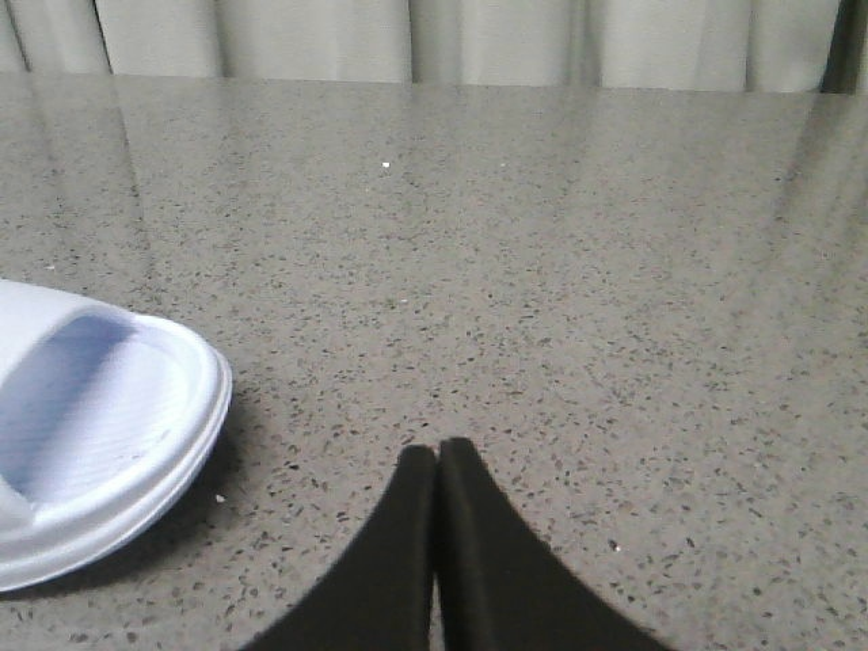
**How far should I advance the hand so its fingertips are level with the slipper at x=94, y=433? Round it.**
0.06 metres

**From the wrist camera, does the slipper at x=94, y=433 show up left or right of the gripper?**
left

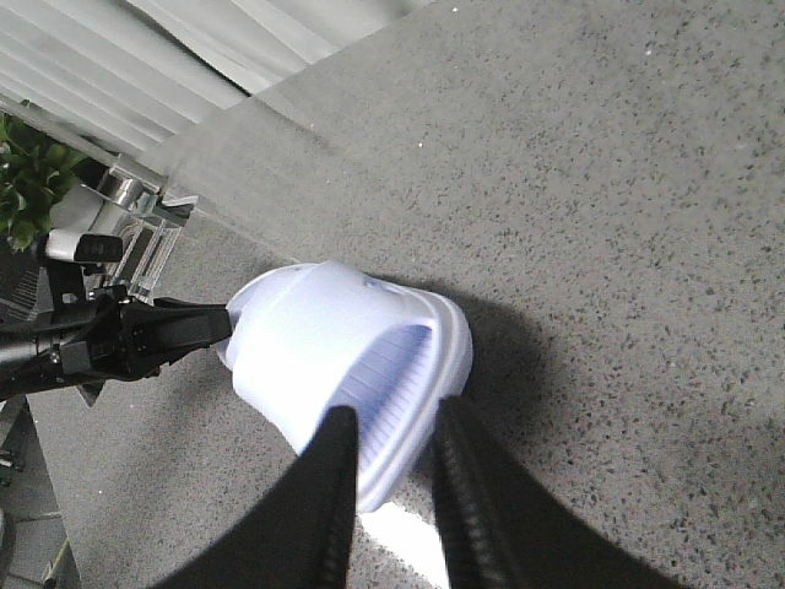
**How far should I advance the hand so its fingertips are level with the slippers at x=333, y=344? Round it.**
0.15 metres

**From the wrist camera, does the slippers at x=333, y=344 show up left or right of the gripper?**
left

